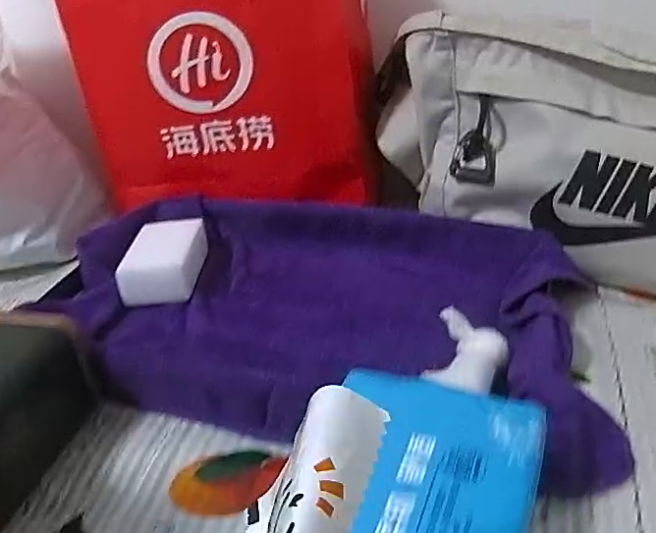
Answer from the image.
Prompt: I want to know how far point <436, 145> is from the camera.
1: 88 centimeters
2: 45 centimeters
Response: 2

Prompt: What distance is point <165, 223> from the camera at?
1: 48 centimeters
2: 23 centimeters
3: 99 centimeters
Response: 1

Prompt: Using depth, how far is point <402, 490> from point <120, 82>?
1: 343 centimeters
2: 169 centimeters
3: 41 centimeters
4: 84 centimeters
Response: 3

Prompt: Between point <136, 160> and point <330, 171>, how far is it?
1: 17 centimeters
2: 31 centimeters
3: 105 centimeters
4: 57 centimeters
Response: 1

Prompt: Guess how far point <73, 276> is from the lens.
1: 174 centimeters
2: 351 centimeters
3: 86 centimeters
4: 43 centimeters
Response: 4

